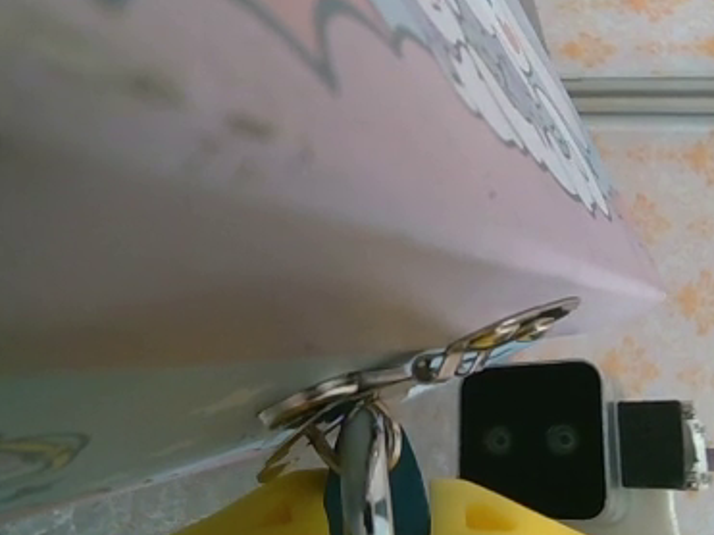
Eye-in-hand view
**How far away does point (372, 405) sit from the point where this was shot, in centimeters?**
Around 8.0 cm

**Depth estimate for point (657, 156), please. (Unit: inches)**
Around 28.9 in

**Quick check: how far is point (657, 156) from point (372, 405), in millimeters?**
Around 727 mm

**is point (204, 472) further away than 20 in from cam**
No

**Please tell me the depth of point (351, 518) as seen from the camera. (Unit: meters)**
Around 0.075 m

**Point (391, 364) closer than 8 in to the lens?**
Yes

